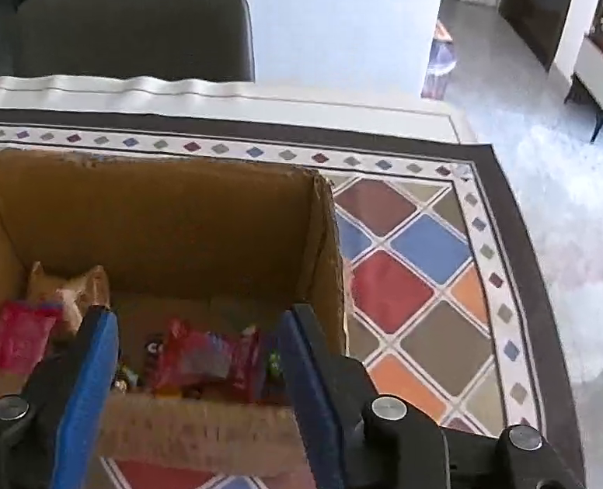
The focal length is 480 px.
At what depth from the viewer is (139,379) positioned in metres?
0.323

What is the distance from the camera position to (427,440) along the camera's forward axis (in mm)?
76

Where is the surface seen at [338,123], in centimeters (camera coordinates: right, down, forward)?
(4.8, -14.6, 57.5)

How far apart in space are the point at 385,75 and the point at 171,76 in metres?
0.962

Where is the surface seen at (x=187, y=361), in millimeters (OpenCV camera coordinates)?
(-74, 81, 313)

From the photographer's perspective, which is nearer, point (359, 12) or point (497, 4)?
point (359, 12)

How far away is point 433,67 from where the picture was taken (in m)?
1.724

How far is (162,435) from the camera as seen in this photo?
0.704 feet

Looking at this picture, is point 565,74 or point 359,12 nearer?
point 359,12

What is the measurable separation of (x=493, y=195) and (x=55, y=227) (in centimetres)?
44.3

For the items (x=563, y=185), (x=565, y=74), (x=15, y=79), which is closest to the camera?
(x=15, y=79)

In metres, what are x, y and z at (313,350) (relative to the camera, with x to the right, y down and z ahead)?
(0.003, 0.023, 0.102)

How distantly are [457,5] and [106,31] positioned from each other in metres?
3.093

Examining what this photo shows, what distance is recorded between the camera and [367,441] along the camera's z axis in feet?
0.260

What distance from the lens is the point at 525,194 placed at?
1.686 meters

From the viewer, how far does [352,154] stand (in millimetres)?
538

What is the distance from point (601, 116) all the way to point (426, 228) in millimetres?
2039

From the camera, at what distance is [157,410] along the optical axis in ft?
0.607

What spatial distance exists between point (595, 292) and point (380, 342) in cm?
140.8

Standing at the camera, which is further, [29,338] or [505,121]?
[505,121]

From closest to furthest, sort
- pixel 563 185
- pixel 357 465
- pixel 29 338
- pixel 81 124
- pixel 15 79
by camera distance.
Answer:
pixel 357 465, pixel 29 338, pixel 81 124, pixel 15 79, pixel 563 185

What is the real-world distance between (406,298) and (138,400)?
0.282 meters

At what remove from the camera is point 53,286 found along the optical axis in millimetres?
316
